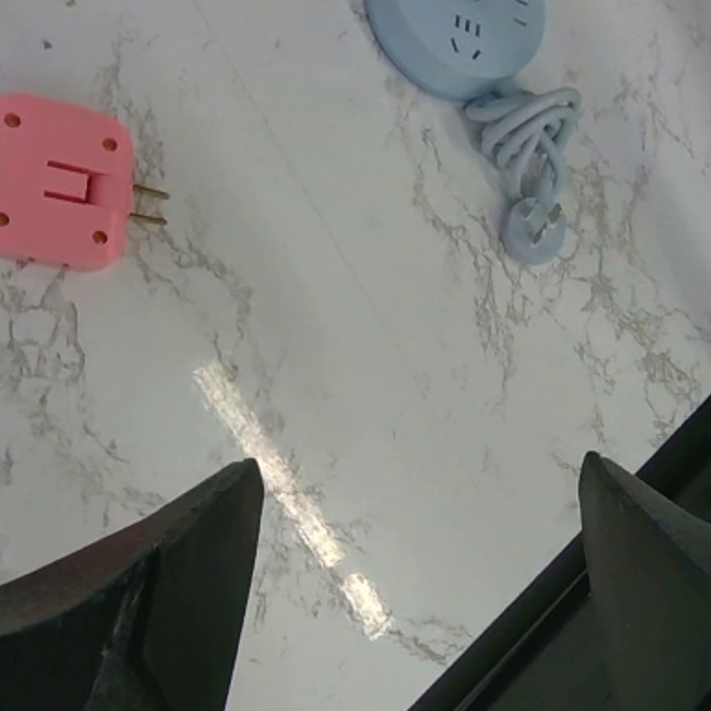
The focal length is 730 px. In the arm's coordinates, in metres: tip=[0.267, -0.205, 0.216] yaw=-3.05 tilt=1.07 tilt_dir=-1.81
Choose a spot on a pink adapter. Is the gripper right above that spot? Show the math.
Pink adapter: at (52, 192)
Spot straight below the gripper: (195, 467)
Error right in the picture ≈ -0.064 m
Error up in the picture ≈ 0.110 m
Picture right, in the arm's axes = (cos(yaw), sin(yaw)) = (cos(-3.05), sin(-3.05)) = (-0.996, -0.091)
Picture up, in the arm's axes = (-sin(yaw), cos(yaw)) = (0.091, -0.996)
Move = error right · picture right + error up · picture up = -0.064 · (-0.996, -0.091) + 0.110 · (0.091, -0.996) = (0.074, -0.104) m
New position = tip + move = (0.267, -0.205) + (0.074, -0.104) = (0.341, -0.309) m
Length of the move = √(0.074² + (-0.104)²) = 0.128 m
Lined up (within 0.02 m)? 0.128 ≥ 0.02, so no
